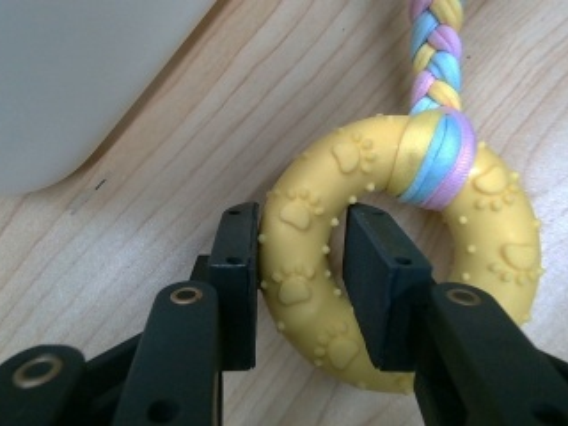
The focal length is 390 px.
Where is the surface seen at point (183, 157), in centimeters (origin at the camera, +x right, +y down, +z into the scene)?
(-3.4, -1.9, 12.9)

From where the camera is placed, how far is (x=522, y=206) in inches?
3.37

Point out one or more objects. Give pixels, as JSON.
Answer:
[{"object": "yellow ring toy", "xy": [315, 254]}]

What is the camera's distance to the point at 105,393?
0.063m

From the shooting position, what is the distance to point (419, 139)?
0.285 ft

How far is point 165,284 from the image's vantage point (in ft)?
0.406

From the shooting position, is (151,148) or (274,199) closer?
(274,199)

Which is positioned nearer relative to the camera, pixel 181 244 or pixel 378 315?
pixel 378 315

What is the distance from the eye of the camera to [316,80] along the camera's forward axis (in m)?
0.128

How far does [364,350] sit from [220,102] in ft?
0.296

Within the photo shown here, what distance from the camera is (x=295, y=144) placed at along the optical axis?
0.413ft

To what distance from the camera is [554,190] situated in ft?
0.384

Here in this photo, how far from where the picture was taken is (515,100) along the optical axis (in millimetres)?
122

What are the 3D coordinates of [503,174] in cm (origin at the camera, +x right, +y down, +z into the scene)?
(4.8, -0.8, 8.6)

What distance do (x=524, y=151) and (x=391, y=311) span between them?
78mm

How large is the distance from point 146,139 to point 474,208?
103 millimetres

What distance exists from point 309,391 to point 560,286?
0.257ft
